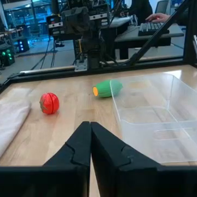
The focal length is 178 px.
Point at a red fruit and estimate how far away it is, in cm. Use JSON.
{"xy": [49, 103], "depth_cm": 44.3}
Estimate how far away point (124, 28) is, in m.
1.24
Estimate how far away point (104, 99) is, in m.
0.50
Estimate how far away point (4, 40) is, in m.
4.73
